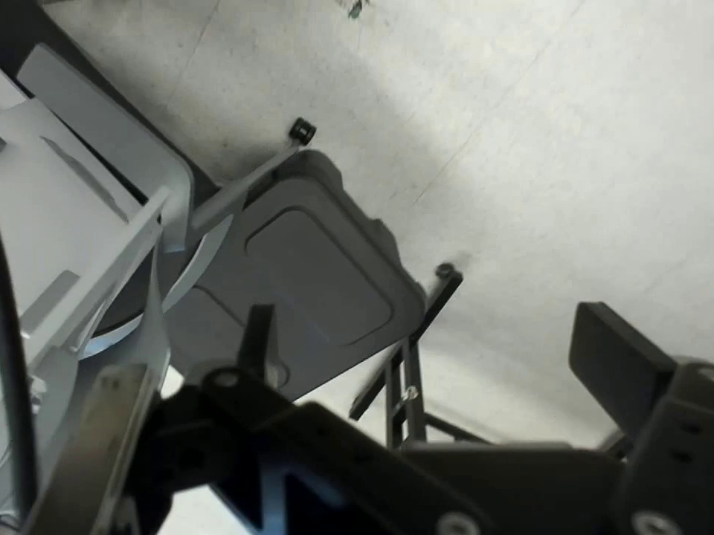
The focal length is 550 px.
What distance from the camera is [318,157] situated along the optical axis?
3.928ft

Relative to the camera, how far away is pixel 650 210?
53.62 inches

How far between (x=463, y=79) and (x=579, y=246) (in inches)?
20.82

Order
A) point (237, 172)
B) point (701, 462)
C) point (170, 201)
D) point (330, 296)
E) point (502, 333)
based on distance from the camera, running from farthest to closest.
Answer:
point (502, 333), point (237, 172), point (330, 296), point (170, 201), point (701, 462)

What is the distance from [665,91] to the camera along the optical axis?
1.217 metres

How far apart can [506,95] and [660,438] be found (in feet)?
4.052

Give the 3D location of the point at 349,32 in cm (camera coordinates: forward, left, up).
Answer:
(115.9, 1.6, 50.0)

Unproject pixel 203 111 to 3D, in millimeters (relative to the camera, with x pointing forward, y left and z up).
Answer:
(1251, 357, 364)

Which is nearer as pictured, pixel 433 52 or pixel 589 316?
pixel 589 316

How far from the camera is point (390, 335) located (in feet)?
3.848

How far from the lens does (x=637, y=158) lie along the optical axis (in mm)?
1294

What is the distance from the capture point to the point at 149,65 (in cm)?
120.5

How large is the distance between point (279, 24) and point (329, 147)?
28.8 centimetres

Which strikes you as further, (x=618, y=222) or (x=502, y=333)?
(x=502, y=333)

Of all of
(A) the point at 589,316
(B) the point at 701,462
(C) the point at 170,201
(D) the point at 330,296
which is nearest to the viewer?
(B) the point at 701,462

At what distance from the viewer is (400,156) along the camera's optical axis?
130.0cm

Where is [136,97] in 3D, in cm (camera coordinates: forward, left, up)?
(124.1, 51.1, 39.4)

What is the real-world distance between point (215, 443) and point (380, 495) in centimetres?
4.8

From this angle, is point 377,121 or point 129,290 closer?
point 129,290

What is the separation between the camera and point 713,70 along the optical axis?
119.3 centimetres

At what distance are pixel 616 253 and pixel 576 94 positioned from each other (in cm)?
43.8

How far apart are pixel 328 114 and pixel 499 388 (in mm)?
968

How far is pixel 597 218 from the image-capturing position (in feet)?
4.507
